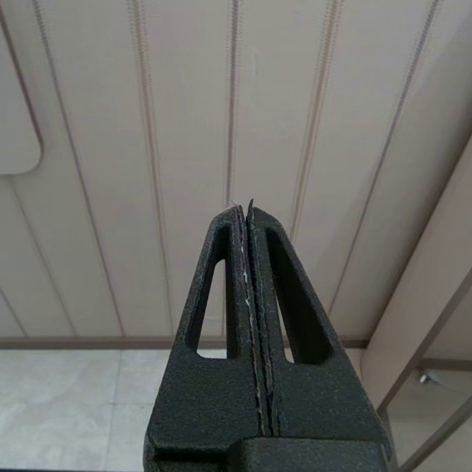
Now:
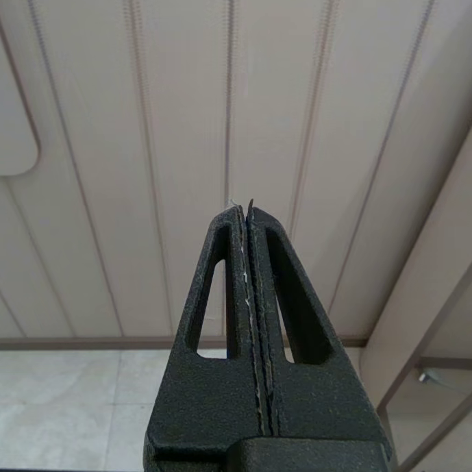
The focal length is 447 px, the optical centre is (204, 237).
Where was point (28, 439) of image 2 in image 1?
[28, 438]
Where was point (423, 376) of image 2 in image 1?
[424, 377]
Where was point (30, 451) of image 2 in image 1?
[30, 450]
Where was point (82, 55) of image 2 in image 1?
[86, 55]
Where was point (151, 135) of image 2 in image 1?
[154, 135]
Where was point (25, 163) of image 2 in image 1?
[28, 162]
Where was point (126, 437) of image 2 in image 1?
[126, 437]
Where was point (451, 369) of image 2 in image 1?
[451, 371]
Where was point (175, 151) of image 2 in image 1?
[177, 151]
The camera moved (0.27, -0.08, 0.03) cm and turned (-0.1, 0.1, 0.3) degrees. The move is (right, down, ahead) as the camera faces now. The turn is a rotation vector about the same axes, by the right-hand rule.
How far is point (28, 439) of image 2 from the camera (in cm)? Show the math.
In image 1: (28, 438)
Lens distortion: small
Without the rotation = (28, 438) rotated by (0.1, -0.1, -0.3) degrees = (28, 438)
Parallax in y = 438 - 439 = -1 px, too small to triangulate
Depth by eye ≈ 100.9 cm
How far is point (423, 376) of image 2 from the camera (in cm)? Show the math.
In image 1: (424, 377)
Lens distortion: small
Without the rotation = (424, 377) rotated by (0.1, -0.1, -0.3) degrees = (424, 375)
Parallax in x = 424 - 423 = 1 px, too small to triangulate
Depth by eye ≈ 109.1 cm
